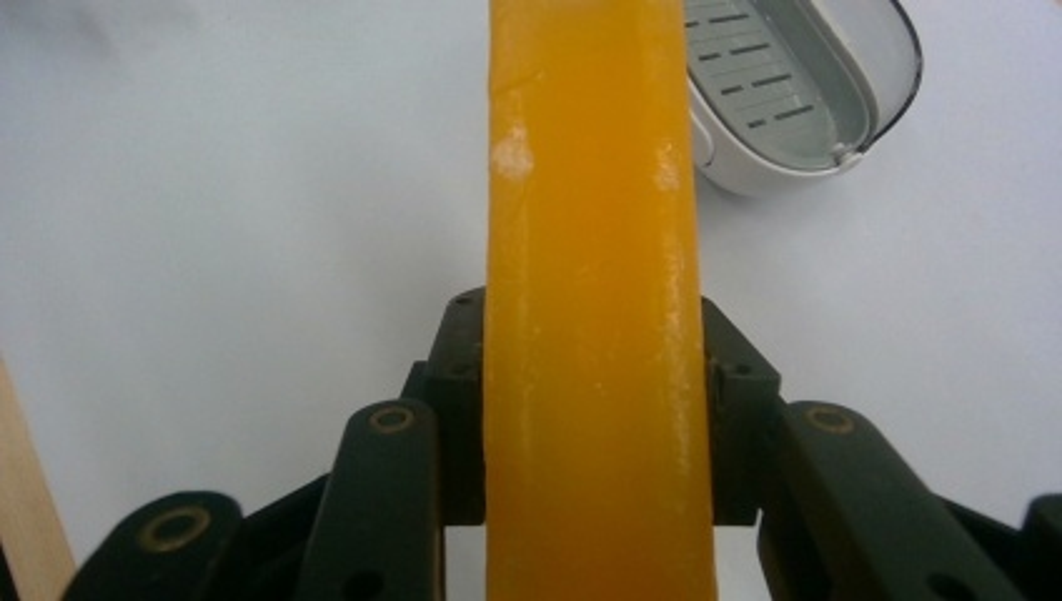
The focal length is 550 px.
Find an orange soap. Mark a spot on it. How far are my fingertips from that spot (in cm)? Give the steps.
Where the fingertips would meet: pixel (573, 331), depth ≈ 11.2 cm
Orange soap: pixel (594, 419), depth ≈ 7.3 cm
Forward = object depth - fingertip depth = 7.3 - 11.2 = -3.9 cm
Right of the fingertips ≈ 0.0 cm
Down from the fingertips ≈ 0.9 cm
Straight-line distance = sqrt(forward^2 + right^2 + down^2) = sqrt((-3.9)^2 + 0.0^2 + 0.9^2) = 4.0 cm
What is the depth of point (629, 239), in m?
0.077
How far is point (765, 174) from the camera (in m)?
0.194
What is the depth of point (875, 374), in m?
0.222
